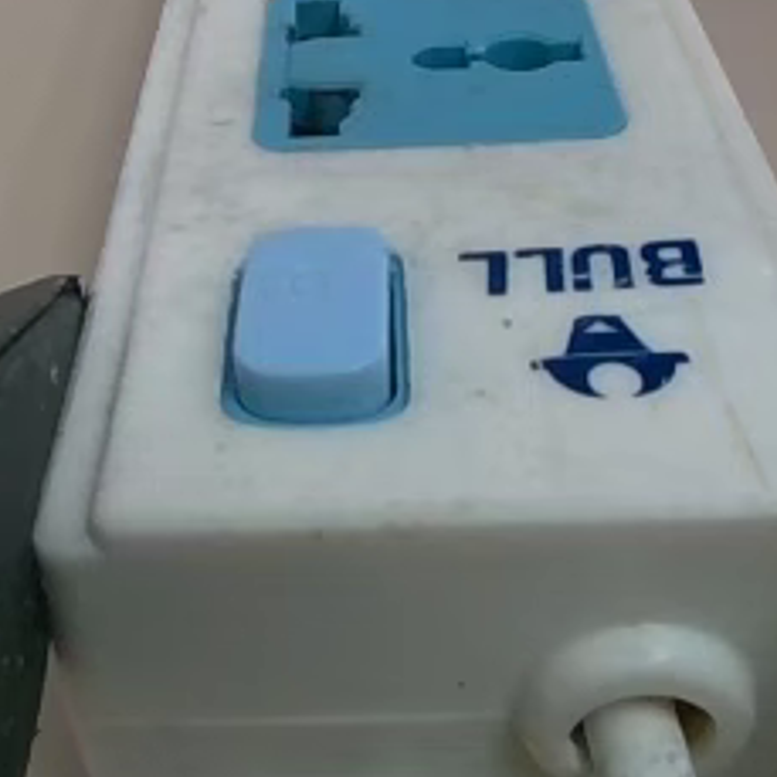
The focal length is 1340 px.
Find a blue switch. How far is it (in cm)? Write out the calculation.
Pixel: (317, 307)
Opposite edges: (232, 325), (402, 325)
Span in pixels = 402 - 232 = 170 px
Physical span ~ 1.2 cm
Depth = focal length * physical span / span in pixels = 1340 * 1.2 / 170 = 9.5 cm
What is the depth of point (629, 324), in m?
0.10
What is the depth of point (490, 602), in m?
0.09
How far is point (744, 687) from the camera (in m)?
0.09
